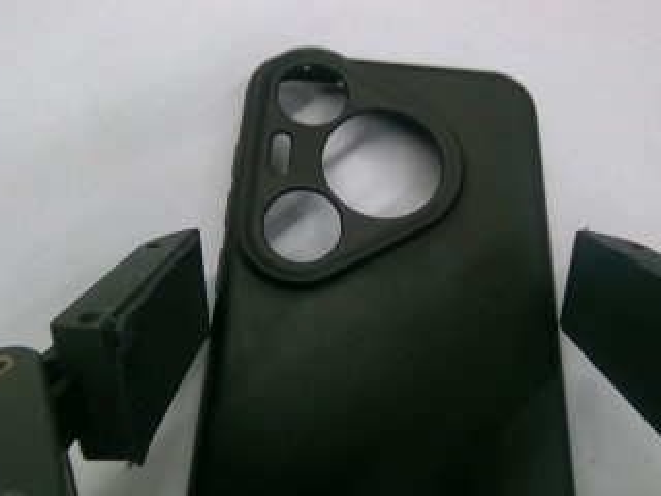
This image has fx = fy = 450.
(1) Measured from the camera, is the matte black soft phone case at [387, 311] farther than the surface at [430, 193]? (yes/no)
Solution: No
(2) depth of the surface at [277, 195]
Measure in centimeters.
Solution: 10.8
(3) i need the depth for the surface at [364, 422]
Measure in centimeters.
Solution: 8.4
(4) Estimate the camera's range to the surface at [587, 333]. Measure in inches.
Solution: 3.3
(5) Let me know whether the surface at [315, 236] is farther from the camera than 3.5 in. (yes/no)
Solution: Yes
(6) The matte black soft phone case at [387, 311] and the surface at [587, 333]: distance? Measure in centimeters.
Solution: 3.9
